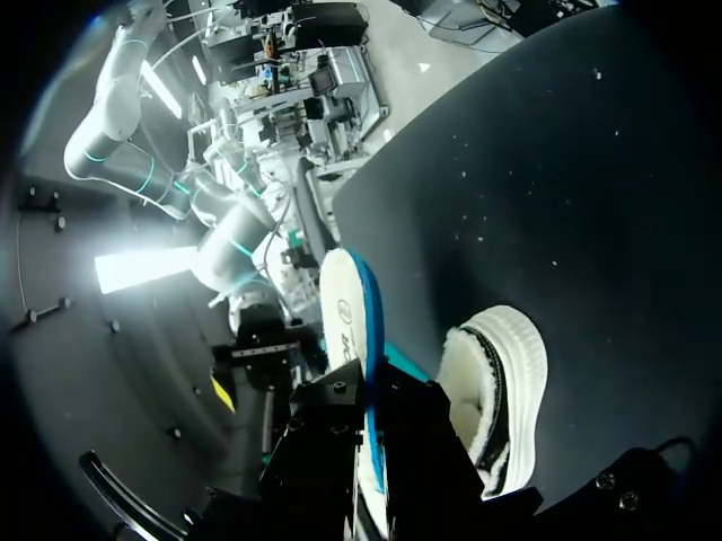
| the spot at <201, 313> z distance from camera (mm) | 3260 |
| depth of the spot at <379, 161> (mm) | 288 |
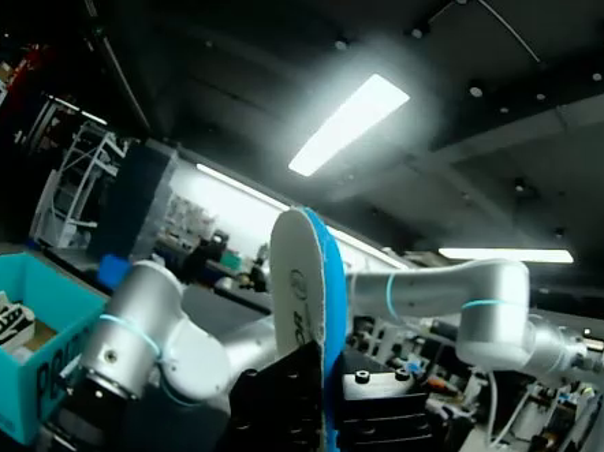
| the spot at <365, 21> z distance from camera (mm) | 1709 |
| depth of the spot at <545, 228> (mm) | 2687 |
